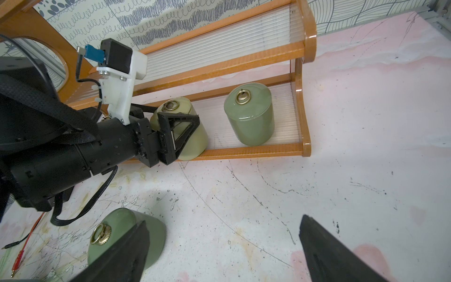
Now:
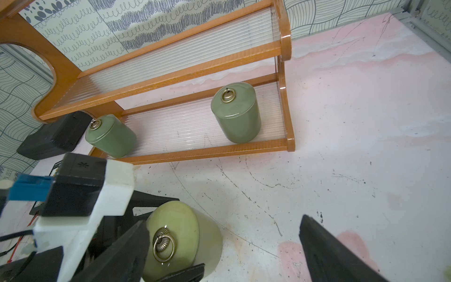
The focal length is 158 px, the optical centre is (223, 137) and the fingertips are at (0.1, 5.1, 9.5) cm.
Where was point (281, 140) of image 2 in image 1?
[295, 145]
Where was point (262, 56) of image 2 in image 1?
[284, 57]
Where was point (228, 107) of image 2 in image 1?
[242, 109]
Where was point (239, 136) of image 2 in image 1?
[252, 139]
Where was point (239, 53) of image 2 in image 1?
[258, 53]
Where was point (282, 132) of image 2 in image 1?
[297, 136]
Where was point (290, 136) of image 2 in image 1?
[306, 140]
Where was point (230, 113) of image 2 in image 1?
[244, 116]
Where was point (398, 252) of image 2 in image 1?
[422, 270]
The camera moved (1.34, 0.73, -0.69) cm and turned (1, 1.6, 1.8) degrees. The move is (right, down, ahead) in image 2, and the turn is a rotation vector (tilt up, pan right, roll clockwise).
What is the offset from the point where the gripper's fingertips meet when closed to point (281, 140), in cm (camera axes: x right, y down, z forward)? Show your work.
Same point in image 1: (295, 145)
Lens distortion: small
Corrected for the turn = (295, 145) rotated by (-1, -1.6, -1.8) degrees = (290, 145)
Shift in x = 290 - 281 = 9 px, too small to triangulate
Depth by eye ≈ 26.7 cm
Right of the camera = (x - centre x) * depth / focal length = (281 - 223) * 26.7 / 158 = 9.8 cm
Down from the camera = (y - centre y) * depth / focal length = (140 - 137) * 26.7 / 158 = 0.5 cm
From the fingertips = (right, down, depth) - fingertips = (9.8, 0.5, 26.7) - (0.1, 5.1, 9.5) = (9.7, -4.6, 17.2) cm
Between the fingers? no
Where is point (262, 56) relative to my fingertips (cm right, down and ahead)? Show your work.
Same point in image 1: (284, 57)
Lens distortion: small
Corrected for the turn = (284, 57) rotated by (-1, -1.6, -1.8) degrees = (276, 59)
Shift in x = 276 - 262 = 14 px
Pixels from centre = 276 - 223 = 53 px
Depth = (focal length * move right - pixels from centre * move ahead) / shift = (158 * 1.34 - 53 * (-0.69)) / 14 = (211.72 - (-36.57)) / 14 = 248.29 / 14 = 17.7 cm
Right of the camera ≈ 4.5 cm
Down from the camera ≈ -8.6 cm
From the fingertips = (right, down, depth) - fingertips = (4.5, -8.6, 17.7) - (0.1, 5.1, 9.5) = (4.4, -13.7, 8.2) cm
Between the fingers? no
